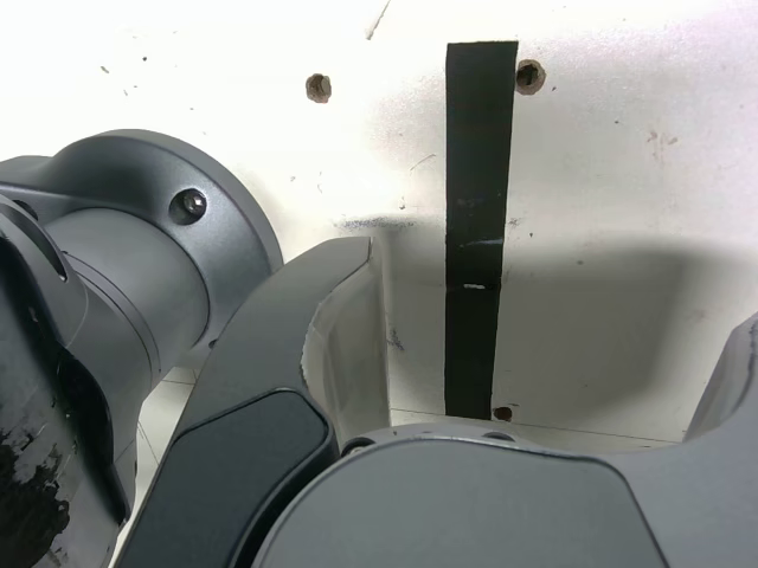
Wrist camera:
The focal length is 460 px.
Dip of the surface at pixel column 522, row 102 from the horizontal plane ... 0°
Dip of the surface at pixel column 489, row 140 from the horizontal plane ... 0°
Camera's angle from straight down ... 33°
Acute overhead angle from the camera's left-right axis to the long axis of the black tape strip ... 86°
